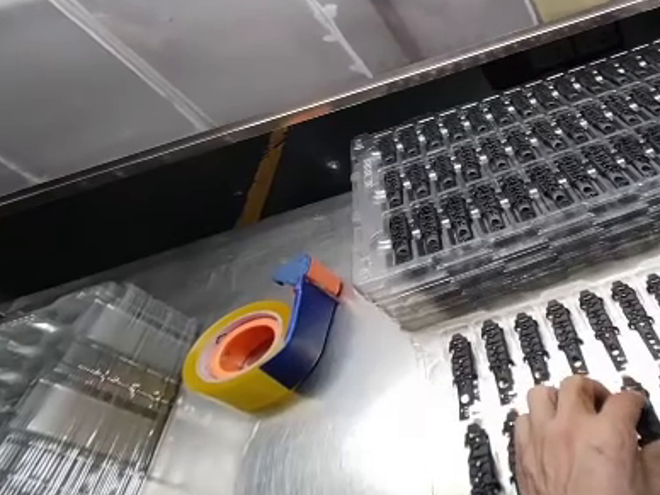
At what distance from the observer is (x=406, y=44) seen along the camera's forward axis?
58.8cm

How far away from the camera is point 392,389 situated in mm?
519

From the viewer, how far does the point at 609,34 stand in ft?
2.667

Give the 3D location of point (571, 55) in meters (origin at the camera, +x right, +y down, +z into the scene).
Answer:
(0.422, -0.451, 0.846)

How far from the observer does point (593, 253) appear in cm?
48.4

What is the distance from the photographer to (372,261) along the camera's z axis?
1.704ft

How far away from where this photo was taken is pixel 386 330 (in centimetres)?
56.6

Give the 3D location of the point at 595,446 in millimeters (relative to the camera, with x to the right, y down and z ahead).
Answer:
(145, 143, 313)

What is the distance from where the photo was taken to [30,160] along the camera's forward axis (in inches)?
30.84

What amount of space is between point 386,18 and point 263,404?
0.515 meters

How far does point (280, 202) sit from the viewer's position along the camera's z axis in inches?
90.44

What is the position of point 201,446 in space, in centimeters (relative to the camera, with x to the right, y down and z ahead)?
(-10.5, 23.9, 67.5)

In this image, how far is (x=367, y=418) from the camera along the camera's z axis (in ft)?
1.691
